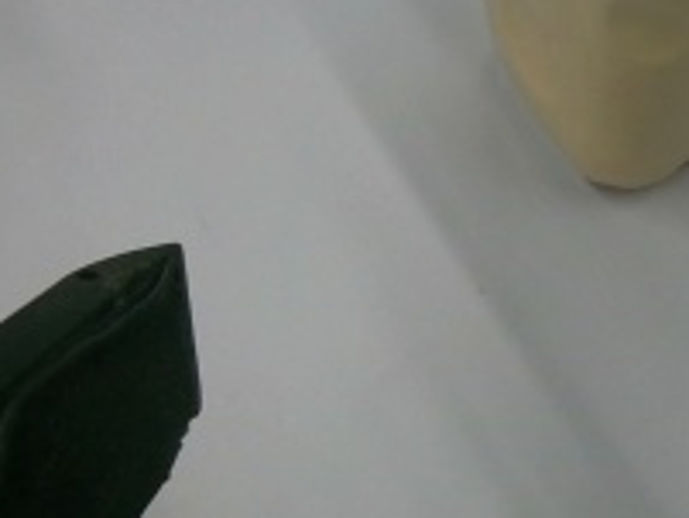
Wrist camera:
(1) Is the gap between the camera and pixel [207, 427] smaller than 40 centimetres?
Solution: Yes.
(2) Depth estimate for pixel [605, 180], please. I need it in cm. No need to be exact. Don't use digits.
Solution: Twenty-one centimetres.
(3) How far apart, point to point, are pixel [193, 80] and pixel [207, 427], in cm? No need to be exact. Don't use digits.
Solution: Twelve centimetres.
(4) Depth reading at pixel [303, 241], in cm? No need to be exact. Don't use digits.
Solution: Twenty-four centimetres.
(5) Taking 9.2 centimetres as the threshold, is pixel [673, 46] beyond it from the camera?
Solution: Yes.
